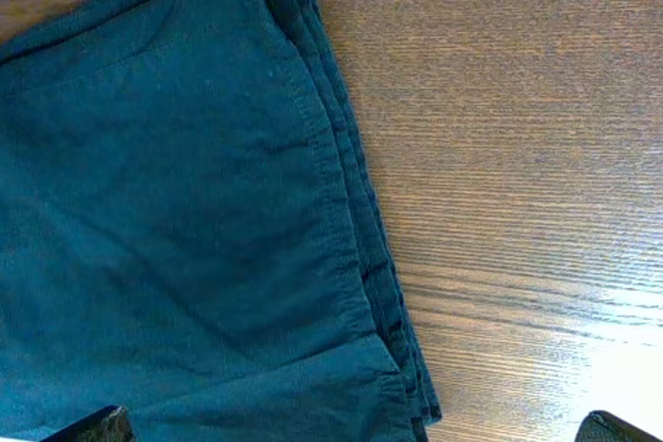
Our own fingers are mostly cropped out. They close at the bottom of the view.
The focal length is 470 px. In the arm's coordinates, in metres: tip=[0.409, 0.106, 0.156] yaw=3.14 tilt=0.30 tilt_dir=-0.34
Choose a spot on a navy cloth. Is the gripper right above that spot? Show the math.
Navy cloth: at (144, 266)
Going straight down, the gripper lands at: (446, 229)
Gap right in the image ≈ -0.184 m
Gap up in the image ≈ -0.035 m
Image right, in the arm's axes = (cos(yaw), sin(yaw)) = (cos(3.14), sin(3.14)) = (-1.000, 0.002)
Image up, in the arm's axes = (-sin(yaw), cos(yaw)) = (-0.002, -1.000)
Move = gap right × image right + gap up × image up = -0.184 × (-1.000, 0.002) + (-0.035) × (-0.002, -1.000) = (0.184, 0.035) m
Target = tip + move = (0.409, 0.106) + (0.184, 0.035) = (0.593, 0.141) m
Distance to move = √(0.184² + 0.035²) = 0.187 m
Lined up (within 0.02 m)? 0.187 ≥ 0.02, so no
